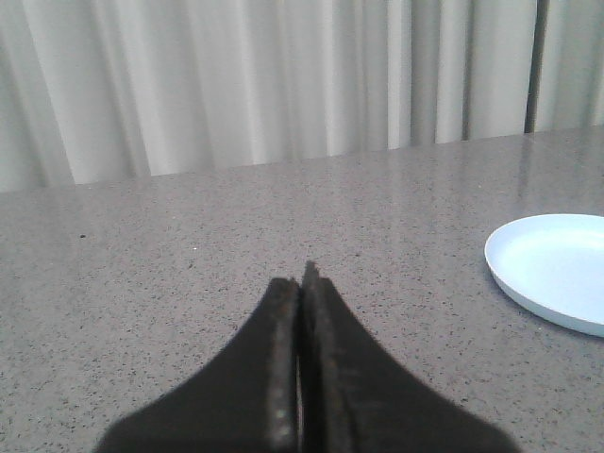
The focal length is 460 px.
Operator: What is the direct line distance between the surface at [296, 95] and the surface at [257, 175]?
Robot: 15.3 cm.
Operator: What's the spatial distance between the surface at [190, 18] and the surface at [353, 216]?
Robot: 41.3 cm.
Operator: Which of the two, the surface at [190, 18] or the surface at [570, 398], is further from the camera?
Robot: The surface at [190, 18].
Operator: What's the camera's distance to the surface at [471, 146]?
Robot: 78.2 cm.
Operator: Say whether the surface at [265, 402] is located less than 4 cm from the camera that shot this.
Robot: No.
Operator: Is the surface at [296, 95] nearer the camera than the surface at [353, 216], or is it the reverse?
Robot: The surface at [353, 216].
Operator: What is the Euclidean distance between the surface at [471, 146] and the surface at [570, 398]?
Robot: 53.8 cm.
